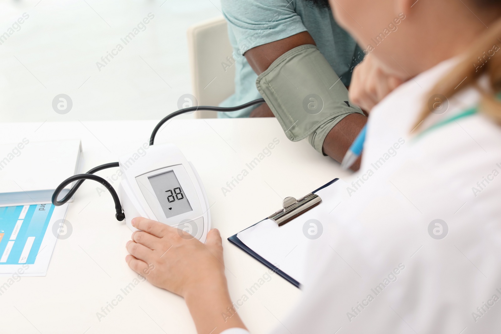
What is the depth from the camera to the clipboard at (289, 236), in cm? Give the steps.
Edge pixels: (338, 178), (275, 272)
Actual size across the line of sight ~ 19.8 cm
Size in the image = sqrt((338 - 275)**2 + (272 - 178)**2) = 113 px
Focal length ~ 390 px
Distance = focal length * actual size / size in the image = 390 * 19.8 / 113 = 68.3 cm
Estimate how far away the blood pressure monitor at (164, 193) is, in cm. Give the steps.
Edge pixels: (119, 159), (204, 241)
Actual size across the line of sight ~ 20.3 cm
Size in the image = sqrt((204 - 119)**2 + (241 - 159)**2) = 118 px
Distance = focal length * actual size / size in the image = 390 * 20.3 / 118 = 67.1 cm
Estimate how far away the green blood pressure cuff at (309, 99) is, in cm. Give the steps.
Edge pixels: (266, 70), (323, 153)
Actual size across the line of sight ~ 22.8 cm
Size in the image = sqrt((323 - 266)**2 + (153 - 70)**2) = 101 px
Distance = focal length * actual size / size in the image = 390 * 22.8 / 101 = 88.0 cm
